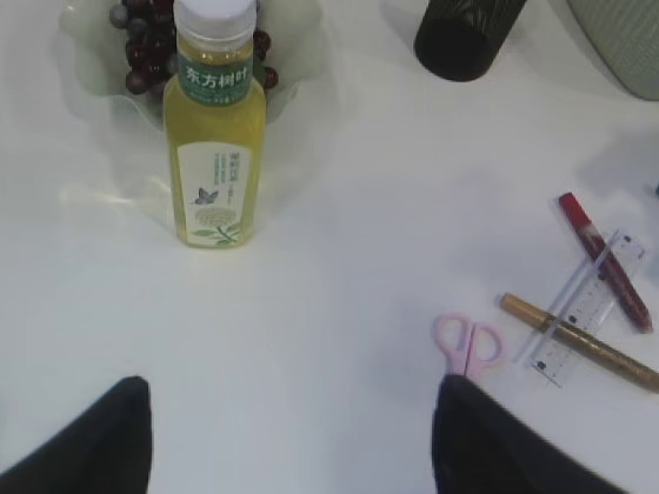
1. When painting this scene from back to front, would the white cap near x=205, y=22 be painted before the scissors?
no
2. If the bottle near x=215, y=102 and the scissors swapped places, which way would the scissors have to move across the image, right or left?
left
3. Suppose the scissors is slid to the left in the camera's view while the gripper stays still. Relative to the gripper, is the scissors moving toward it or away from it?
toward it
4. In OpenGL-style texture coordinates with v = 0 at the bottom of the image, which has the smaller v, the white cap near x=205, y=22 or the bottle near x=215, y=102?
the bottle
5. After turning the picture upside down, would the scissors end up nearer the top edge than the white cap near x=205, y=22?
yes
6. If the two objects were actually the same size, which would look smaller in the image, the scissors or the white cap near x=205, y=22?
the scissors
